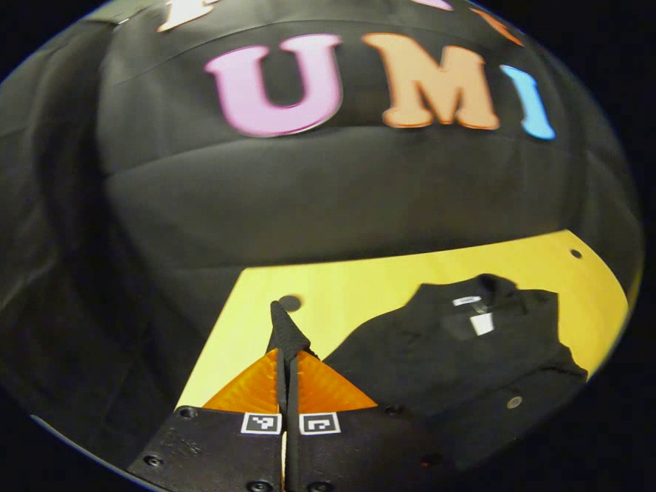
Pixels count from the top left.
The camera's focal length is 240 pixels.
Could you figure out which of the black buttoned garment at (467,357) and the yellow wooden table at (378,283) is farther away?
yellow wooden table
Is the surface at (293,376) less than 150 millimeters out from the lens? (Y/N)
Y
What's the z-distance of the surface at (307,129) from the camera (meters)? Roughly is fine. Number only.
0.44
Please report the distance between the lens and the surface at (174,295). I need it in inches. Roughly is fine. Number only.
24
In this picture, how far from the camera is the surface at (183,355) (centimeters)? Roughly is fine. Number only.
64
